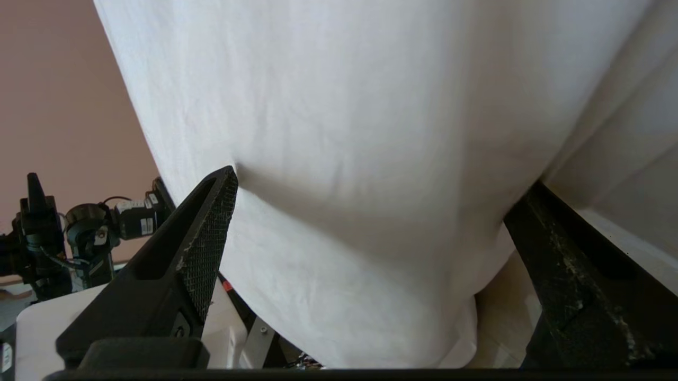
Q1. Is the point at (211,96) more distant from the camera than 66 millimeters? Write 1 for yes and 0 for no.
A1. 1

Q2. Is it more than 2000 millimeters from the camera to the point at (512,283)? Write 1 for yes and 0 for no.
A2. 0

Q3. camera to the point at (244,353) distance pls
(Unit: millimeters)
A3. About 463 millimeters.

